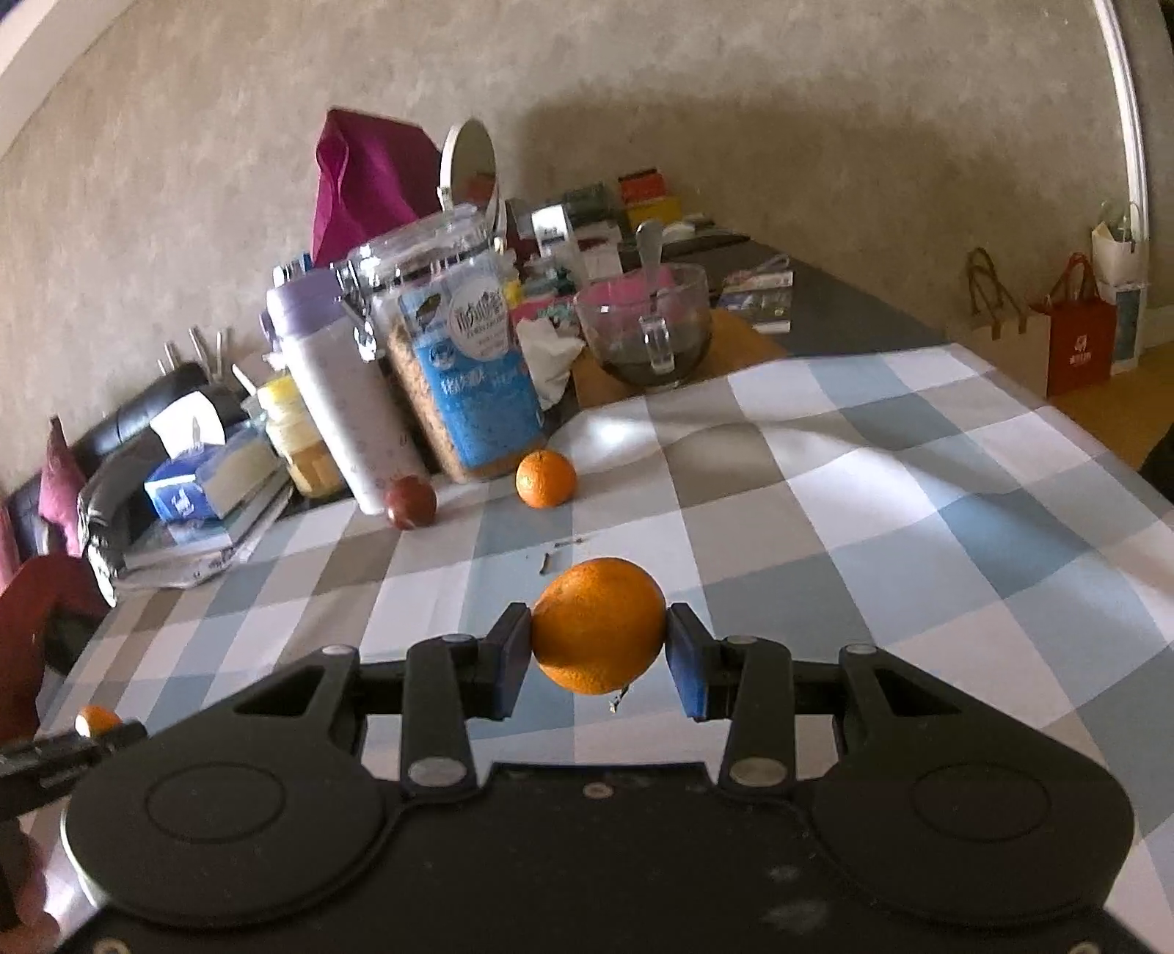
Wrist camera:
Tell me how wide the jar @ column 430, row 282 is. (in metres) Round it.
0.09 m.

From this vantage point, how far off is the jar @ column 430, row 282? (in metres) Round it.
0.32 m.

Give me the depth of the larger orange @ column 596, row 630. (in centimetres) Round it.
13 cm.

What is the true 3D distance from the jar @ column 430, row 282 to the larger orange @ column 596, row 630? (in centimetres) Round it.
27 cm.

